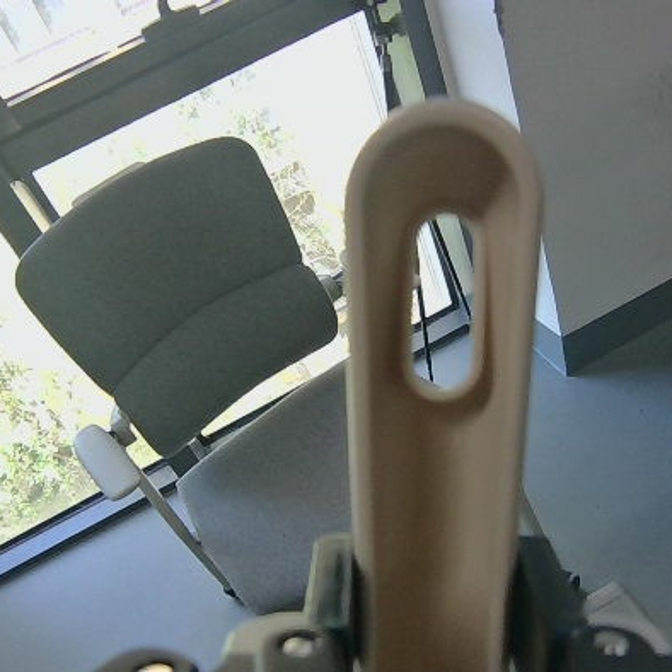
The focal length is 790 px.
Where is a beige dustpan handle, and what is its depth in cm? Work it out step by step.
Location: (435, 456)
Opposite edges: (350, 430), (522, 430)
Size in pixels = 522 − 350 = 172 px
Physical size ≈ 2.9 cm
Distance from the camera = focal length × physical size ÷ size in pixels = 790 × 2.9 ÷ 172 = 13.3 cm
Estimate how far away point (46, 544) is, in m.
2.212
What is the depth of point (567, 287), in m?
1.766
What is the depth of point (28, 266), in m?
1.189
